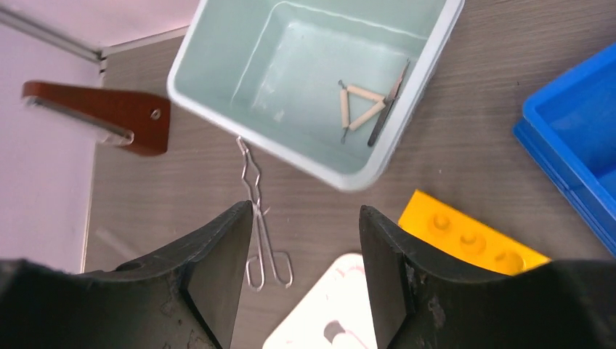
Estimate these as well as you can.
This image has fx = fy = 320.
Operator: So how far away from us is the surface at (397,29) in this picture, in meters?
Robot: 0.382m
Operator: So how far away from us is the surface at (279,238) in this picture, in meters?
Robot: 0.467m
Operator: So how far away from us is the surface at (334,155) in this picture, in meters?
Robot: 0.437m
Operator: So how far away from us is the surface at (464,13) in this picture, in meters?
Robot: 0.398m
Operator: So how far away from us is the surface at (9,101) in this picture, in meters?
Robot: 0.590m
Operator: So how far away from us is the surface at (515,194) in this picture, in meters?
Robot: 0.354m
Operator: How far off is the surface at (280,248) from whoever took this picture, in meters?
Robot: 0.464m
